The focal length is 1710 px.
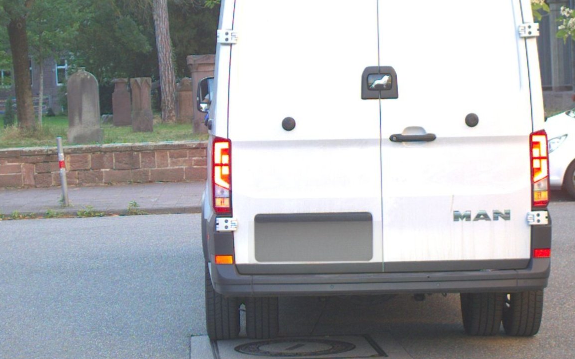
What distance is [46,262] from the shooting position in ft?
51.7

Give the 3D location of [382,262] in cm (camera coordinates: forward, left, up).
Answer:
(946, -53, -46)

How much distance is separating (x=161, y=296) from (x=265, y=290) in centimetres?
373

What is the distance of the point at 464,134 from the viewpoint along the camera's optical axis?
9.43m

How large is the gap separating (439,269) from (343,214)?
60 cm

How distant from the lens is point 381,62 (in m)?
9.38

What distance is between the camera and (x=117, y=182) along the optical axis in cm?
2588

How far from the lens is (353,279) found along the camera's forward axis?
9.41 m

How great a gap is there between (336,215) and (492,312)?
1.45 metres

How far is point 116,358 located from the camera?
10.2m

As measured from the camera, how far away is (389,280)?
943cm

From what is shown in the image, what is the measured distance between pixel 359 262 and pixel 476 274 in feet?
2.12

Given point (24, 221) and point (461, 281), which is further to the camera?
point (24, 221)

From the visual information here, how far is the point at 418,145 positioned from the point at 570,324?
2.58m

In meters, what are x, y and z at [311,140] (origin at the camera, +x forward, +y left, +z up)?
(9.44, -0.14, 0.22)

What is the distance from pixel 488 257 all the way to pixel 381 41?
4.34 feet

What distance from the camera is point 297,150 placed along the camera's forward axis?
9.41 metres

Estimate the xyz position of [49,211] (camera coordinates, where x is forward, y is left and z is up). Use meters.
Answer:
(22.87, 3.19, -0.42)

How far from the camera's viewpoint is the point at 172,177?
25.8 m
